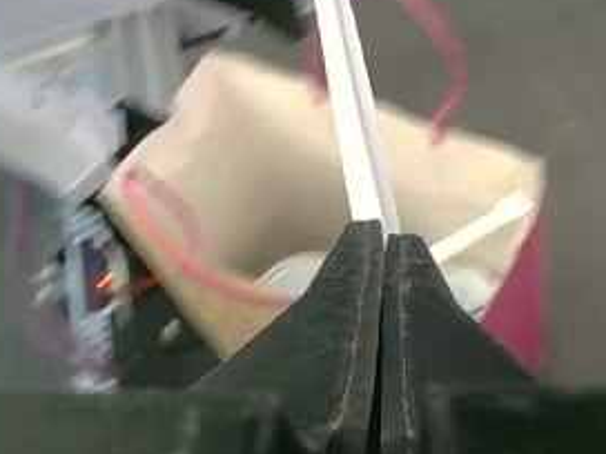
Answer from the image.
Is the point at (76, 330) more distant from the camera than 0.4 metres?
=> Yes
Could you estimate how far the point at (235, 323) is from the camera? Reply in plain English.
=> The camera depth at the point at (235, 323) is 0.471 metres.
Report the depth value at the point at (417, 103). Reply in plain English.
=> From where the picture was taken, the point at (417, 103) is about 0.804 metres away.
